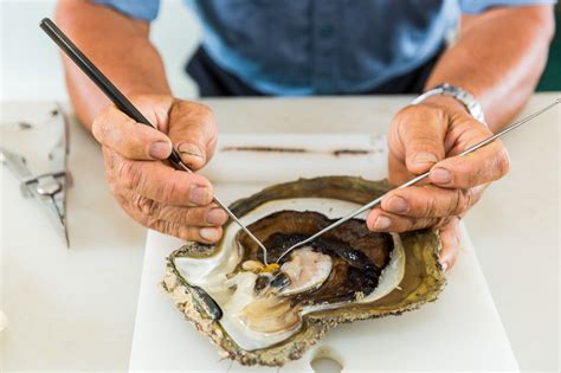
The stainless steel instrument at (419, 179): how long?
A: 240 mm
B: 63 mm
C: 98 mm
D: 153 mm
A
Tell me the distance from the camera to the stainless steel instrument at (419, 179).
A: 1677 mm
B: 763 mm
B
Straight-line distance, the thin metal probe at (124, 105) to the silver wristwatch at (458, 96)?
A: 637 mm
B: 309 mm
B
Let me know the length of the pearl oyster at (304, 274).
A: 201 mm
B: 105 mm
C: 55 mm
A
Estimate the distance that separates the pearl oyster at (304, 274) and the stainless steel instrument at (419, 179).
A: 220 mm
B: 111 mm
B
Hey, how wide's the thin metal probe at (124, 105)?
8 mm.
